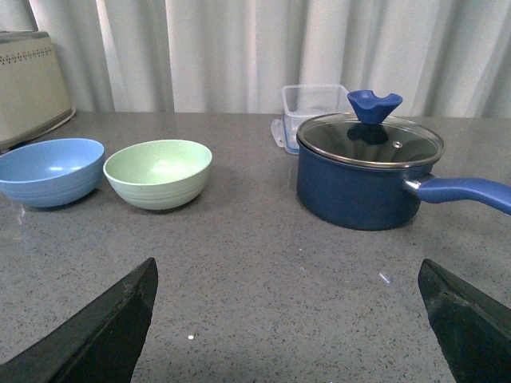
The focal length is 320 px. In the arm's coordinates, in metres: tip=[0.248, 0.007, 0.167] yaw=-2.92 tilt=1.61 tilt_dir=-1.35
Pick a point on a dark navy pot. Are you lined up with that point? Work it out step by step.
Dark navy pot: pixel (367, 171)
Spot straight below the gripper: below the picture
Gap right in the picture ≈ 0.102 m
Gap up in the picture ≈ 0.218 m
Picture right, in the arm's axes = (cos(yaw), sin(yaw)) = (cos(-2.92), sin(-2.92)) = (-0.976, -0.220)
Picture up, in the arm's axes = (-sin(yaw), cos(yaw)) = (0.220, -0.976)
Move = gap right · picture right + gap up · picture up = 0.102 · (-0.976, -0.220) + 0.218 · (0.220, -0.976) = (-0.052, -0.235) m
New position = tip + move = (0.248, 0.007) + (-0.052, -0.235) = (0.196, -0.228) m
Distance to move = √((-0.052)² + (-0.235)²) = 0.241 m
Lined up (within 0.02 m)? 0.241 ≥ 0.02, so no
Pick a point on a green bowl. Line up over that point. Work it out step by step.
Green bowl: pixel (159, 171)
Spot straight below the gripper: below the picture
Gap right in the picture ≈ -0.153 m
Gap up in the picture ≈ 0.346 m
Picture right, in the arm's axes = (cos(yaw), sin(yaw)) = (cos(-2.92), sin(-2.92)) = (-0.976, -0.220)
Picture up, in the arm's axes = (-sin(yaw), cos(yaw)) = (0.220, -0.976)
Move = gap right · picture right + gap up · picture up = -0.153 · (-0.976, -0.220) + 0.346 · (0.220, -0.976) = (0.225, -0.304) m
New position = tip + move = (0.248, 0.007) + (0.225, -0.304) = (0.473, -0.297) m
Distance to move = √(0.225² + (-0.304)²) = 0.378 m
Lined up before moving (within 0.02 m)? 0.378 ≥ 0.02, so no
